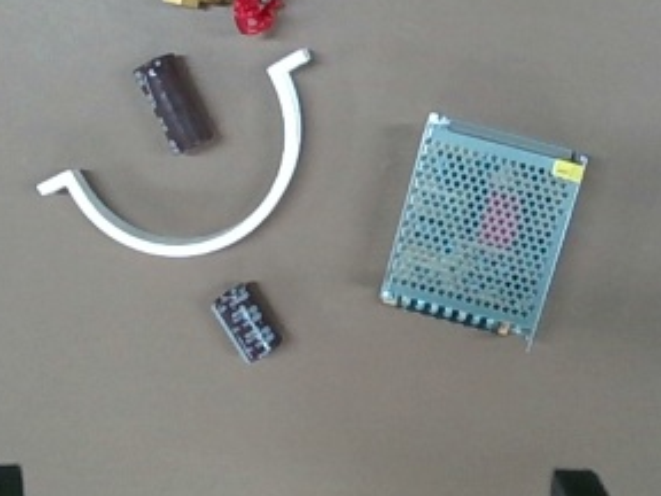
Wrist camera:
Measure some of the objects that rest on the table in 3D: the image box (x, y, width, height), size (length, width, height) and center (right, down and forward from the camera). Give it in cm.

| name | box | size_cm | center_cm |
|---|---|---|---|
| black terminal block | [133, 53, 83, 101] | [6.2, 2.9, 2.5] | [-9.9, -9.3, 57.5] |

